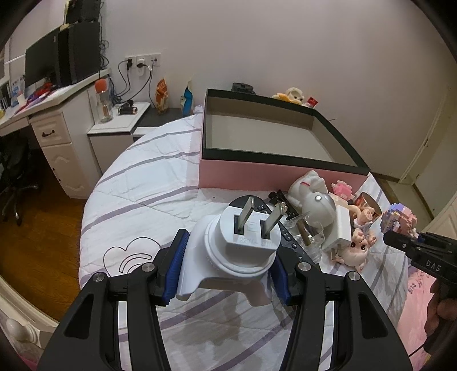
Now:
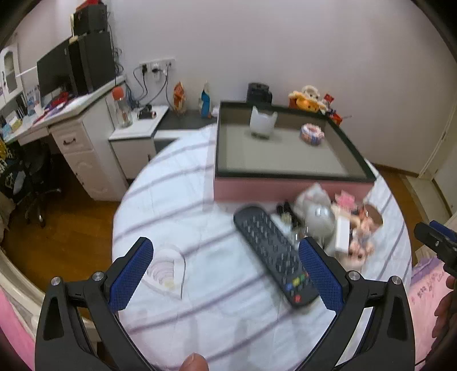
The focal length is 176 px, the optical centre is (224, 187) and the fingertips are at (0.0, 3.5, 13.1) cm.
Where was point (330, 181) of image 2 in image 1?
[325, 170]
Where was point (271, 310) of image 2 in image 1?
[271, 314]
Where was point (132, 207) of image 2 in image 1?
[104, 193]
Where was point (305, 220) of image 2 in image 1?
[303, 208]
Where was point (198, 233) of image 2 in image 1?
[180, 223]
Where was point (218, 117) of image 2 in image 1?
[204, 104]
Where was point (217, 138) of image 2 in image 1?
[203, 121]
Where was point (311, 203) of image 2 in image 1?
[308, 190]
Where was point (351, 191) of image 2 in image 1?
[346, 181]
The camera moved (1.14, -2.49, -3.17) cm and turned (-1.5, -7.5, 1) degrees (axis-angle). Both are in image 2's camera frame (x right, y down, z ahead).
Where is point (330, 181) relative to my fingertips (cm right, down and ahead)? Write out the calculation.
Same point in image 1: (325, 170)
Lens distortion: large, but it has little effect on this depth
With the camera's turn undone = (325, 170) rotated by (1.5, 7.5, -1) degrees = (358, 161)
Disparity in x = 358 - 330 = 28 px
Pixels from centre = 358 - 224 = 134 px
Depth = (focal length * move right - pixels from centre * move ahead) / disparity = (176 * 1.14 - 134 * (-3.17)) / 28 = (200.64 - (-424.78)) / 28 = 625.42 / 28 = 22.3 cm
Right of the camera: about 15.5 cm
Down from the camera: about -1.0 cm
From the fingertips = (right, down, depth) - fingertips = (15.5, -1.0, 22.3) - (0.0, 3.5, 13.1) = (15.5, -4.5, 9.2) cm
Between the fingers? no
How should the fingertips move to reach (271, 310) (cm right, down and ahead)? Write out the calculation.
Same point in image 1: (271, 314)
Lens distortion: large, but it has little effect on this depth
With the camera's turn undone = (271, 314) rotated by (1.5, 7.5, -1) degrees = (298, 312)
Disparity in x = 298 - 271 = 27 px
Pixels from centre = 298 - 224 = 74 px
Depth = (focal length * move right - pixels from centre * move ahead) / disparity = (176 * 1.14 - 74 * (-3.17)) / 27 = (200.64 - (-234.58)) / 27 = 435.22 / 27 = 16.1 cm
Right of the camera: about 5.4 cm
Down from the camera: about 14.2 cm
From the fingertips = (right, down, depth) - fingertips = (5.4, 14.2, 16.1) - (0.0, 3.5, 13.1) = (5.4, 10.7, 3.0) cm
Between the fingers? no
